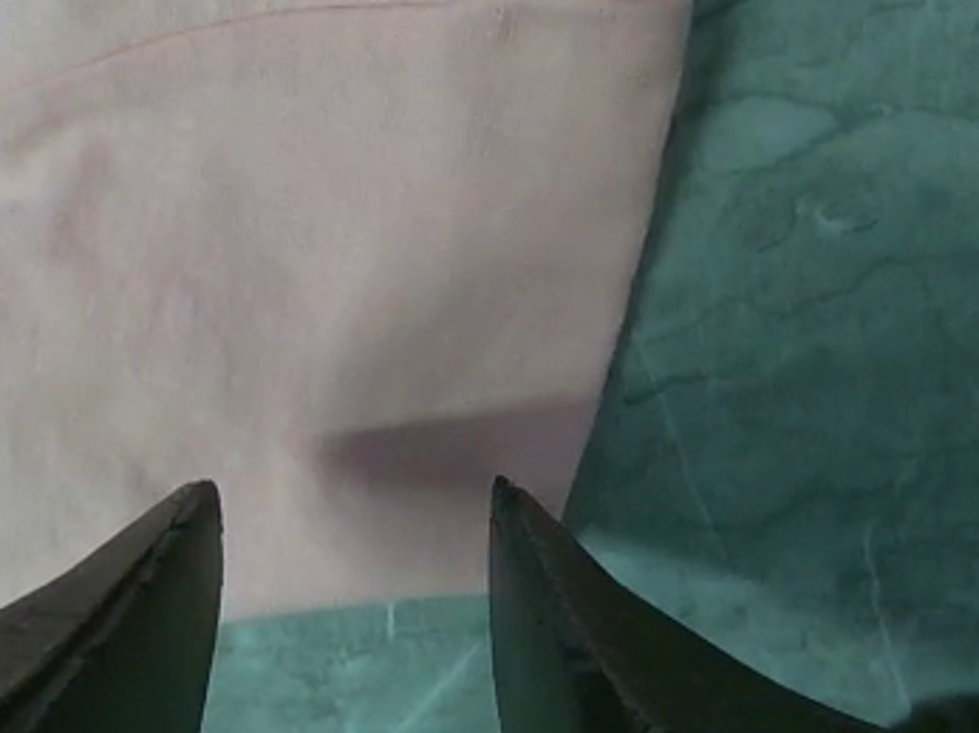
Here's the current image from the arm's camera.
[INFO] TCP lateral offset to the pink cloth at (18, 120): 0.05 m to the left
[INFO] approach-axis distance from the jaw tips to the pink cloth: 0.06 m
